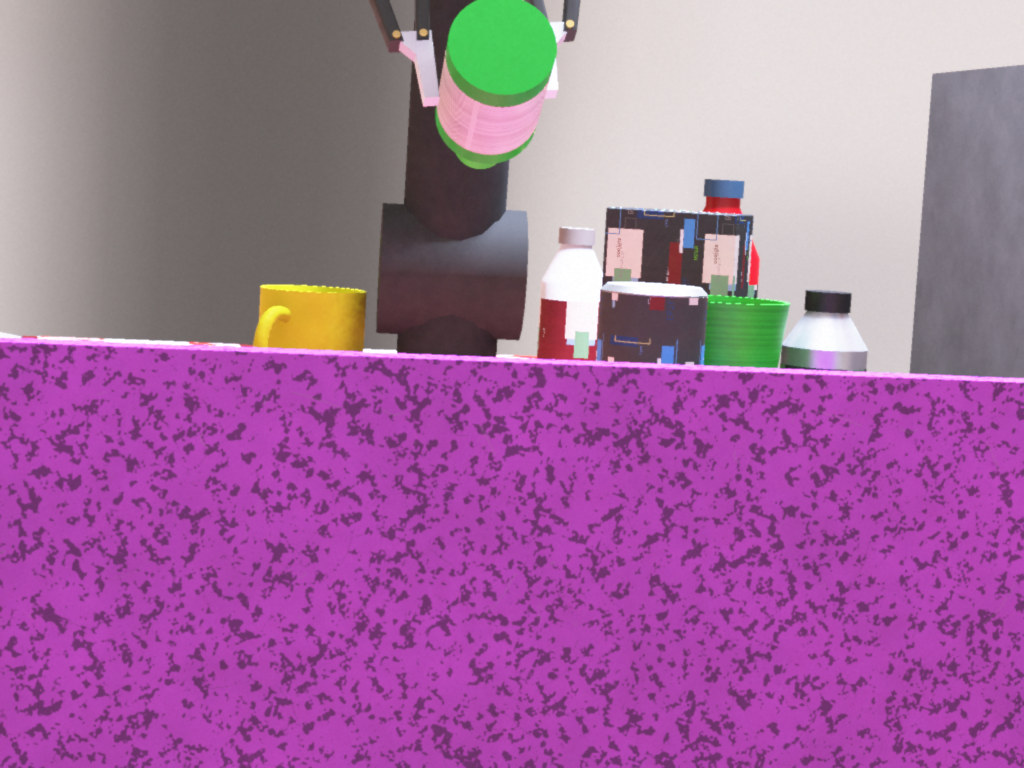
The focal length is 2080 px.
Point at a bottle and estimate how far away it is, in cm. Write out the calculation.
Location: (494, 80)
Endpoints: (442, 73), (545, 93)
Apparent span = √((545 - 442)² + (93 - 73)²) = 105 px
Physical span ≈ 5.6 cm
Depth = focal length · physical span / apparent span = 2080 · 5.6 / 105 = 110.9 cm
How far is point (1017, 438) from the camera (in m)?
0.91
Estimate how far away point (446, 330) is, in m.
1.47
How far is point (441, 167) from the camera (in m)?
1.45
